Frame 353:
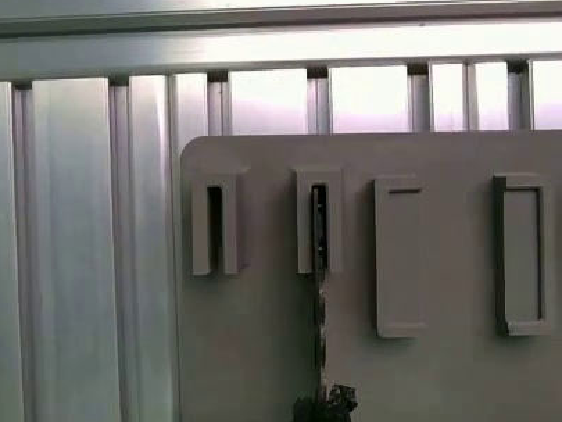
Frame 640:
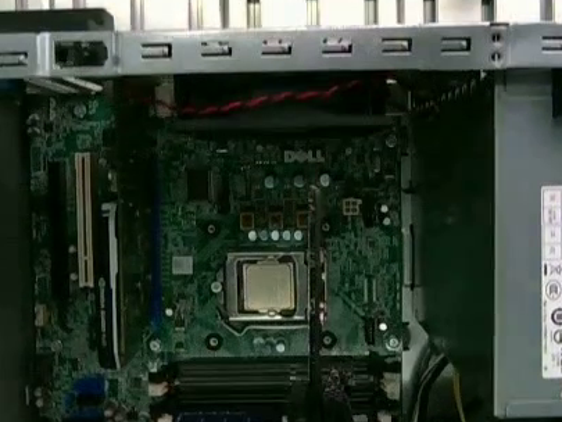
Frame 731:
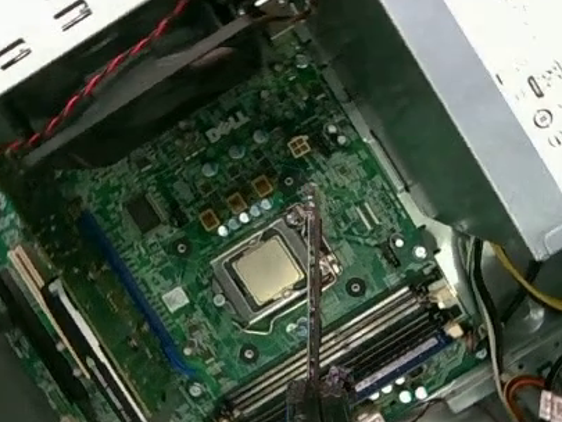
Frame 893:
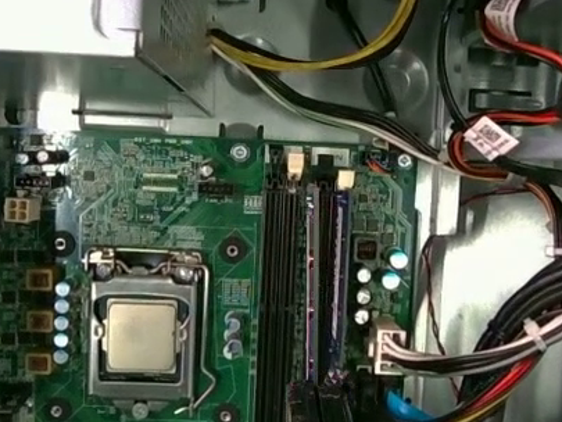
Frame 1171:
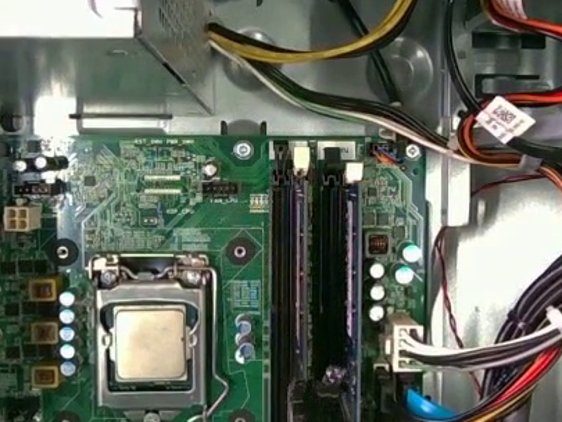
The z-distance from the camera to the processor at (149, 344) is 234 millimetres.
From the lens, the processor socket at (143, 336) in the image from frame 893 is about 240 millimetres away.
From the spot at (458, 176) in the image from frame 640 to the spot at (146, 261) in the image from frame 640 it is 187 millimetres.
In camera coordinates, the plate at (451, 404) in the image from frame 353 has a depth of 214 millimetres.
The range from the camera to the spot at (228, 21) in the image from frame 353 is 216 millimetres.
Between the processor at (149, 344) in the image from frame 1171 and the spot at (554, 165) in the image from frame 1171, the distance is 180 millimetres.
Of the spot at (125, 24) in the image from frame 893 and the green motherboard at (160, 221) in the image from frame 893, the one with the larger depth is the green motherboard at (160, 221) in the image from frame 893.
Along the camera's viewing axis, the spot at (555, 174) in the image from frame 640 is 217 millimetres out.
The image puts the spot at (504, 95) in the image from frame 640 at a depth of 215 millimetres.
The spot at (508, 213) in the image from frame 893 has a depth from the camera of 264 millimetres.
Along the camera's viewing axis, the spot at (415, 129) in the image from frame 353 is 216 millimetres out.
